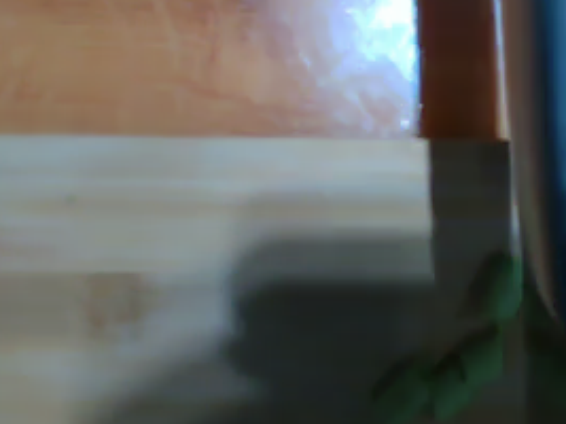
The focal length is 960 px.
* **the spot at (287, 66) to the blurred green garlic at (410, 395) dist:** 0.097 m.
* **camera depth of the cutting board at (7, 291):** 0.265 m.
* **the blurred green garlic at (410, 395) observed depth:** 0.260 m.
